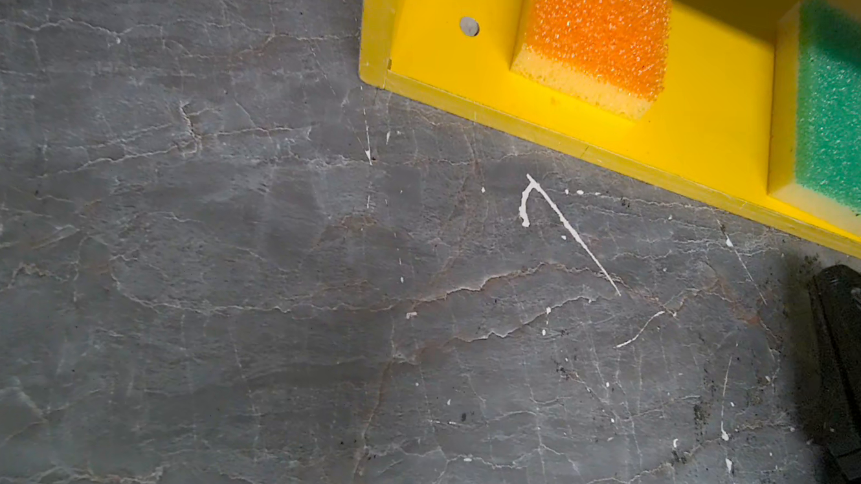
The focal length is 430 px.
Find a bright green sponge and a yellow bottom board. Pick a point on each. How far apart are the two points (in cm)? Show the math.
Bright green sponge: at (838, 114), depth: about 22.8 cm
Yellow bottom board: at (712, 120), depth: about 23.3 cm
Difference in the image plane: about 6.4 cm
Depth difference = 23.3 - 22.8 = 0.5 cm
Distance = sqrt(difference in the image plane^2 + depth difference^2) = sqrt(6.4^2 + 0.5^2) = 6.4 cm
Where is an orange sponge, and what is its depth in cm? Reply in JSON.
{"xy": [592, 42], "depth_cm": 19.6}
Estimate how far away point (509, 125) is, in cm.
20.7
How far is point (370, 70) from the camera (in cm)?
19.1
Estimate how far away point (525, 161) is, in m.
0.212
